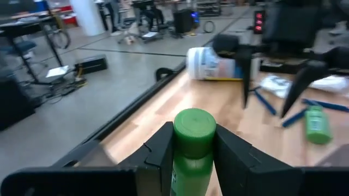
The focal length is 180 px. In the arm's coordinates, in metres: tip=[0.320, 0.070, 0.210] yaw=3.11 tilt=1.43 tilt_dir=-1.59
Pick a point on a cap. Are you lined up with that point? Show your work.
Cap: at (194, 129)
Spot straight below the gripper: (192, 130)
Error right in the picture ≈ -0.001 m
Error up in the picture ≈ -0.015 m
Picture right, in the arm's axes = (cos(yaw), sin(yaw)) = (cos(3.11), sin(3.11)) = (-1.000, 0.032)
Picture up, in the arm's axes = (-sin(yaw), cos(yaw)) = (-0.032, -1.000)
Move = error right × picture right + error up × picture up = -0.001 × (-1.000, 0.032) + (-0.015) × (-0.032, -1.000) = (0.001, 0.015) m
Target = tip + move = (0.320, 0.070) + (0.001, 0.015) = (0.321, 0.085) m
Distance to move = √(0.001² + 0.015²) = 0.015 m
Lined up (within 0.02 m)? 0.015 < 0.02, so yes
